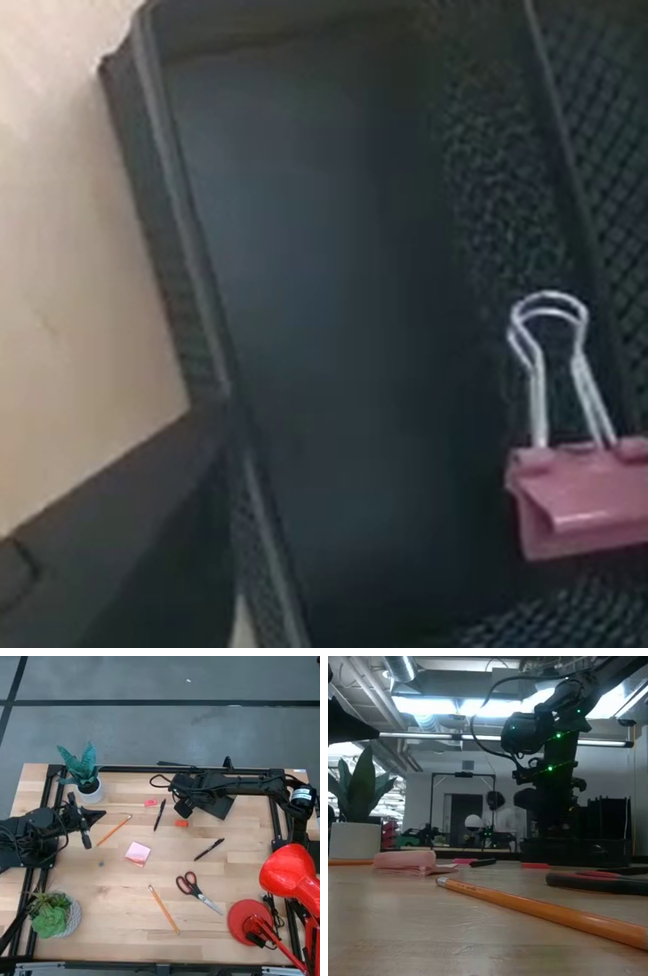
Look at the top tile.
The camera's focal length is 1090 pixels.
Say the depth of point (272, 128). Use centimeters. -> 16.9 centimetres
From the viewpoint of this shot, is point (152, 124) under 30 centimetres away? Yes or no? -> Yes
Which is nearest the camera out of point (446, 596) and point (124, 55)? -> Point (124, 55)
distance camera point (4, 476)
Use centimeters. -> 15.9 centimetres
Tell me the distance from the viewpoint to point (519, 255). Use centimeters. -> 16.7 centimetres
Measure point (446, 596) to point (272, 128), straight line. Use centimeters. -> 8.1 centimetres
From the camera, how far is point (495, 352)? Use centimeters. -> 18.1 centimetres
Quick check: how far is point (152, 124) from point (495, 352)? Use centimeters. -> 7.5 centimetres
